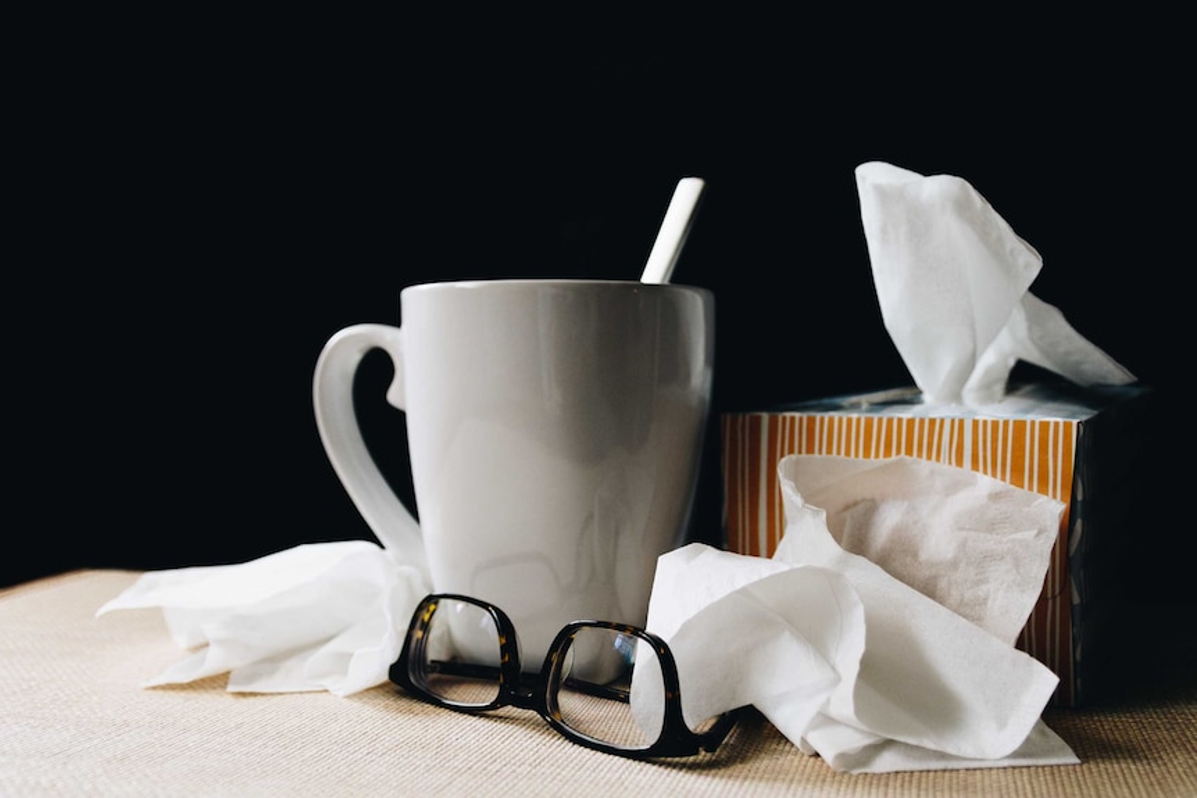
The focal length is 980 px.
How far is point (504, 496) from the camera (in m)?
0.501
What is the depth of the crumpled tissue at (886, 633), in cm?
43.1
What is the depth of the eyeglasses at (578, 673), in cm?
48.6
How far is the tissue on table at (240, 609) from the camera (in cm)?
55.7
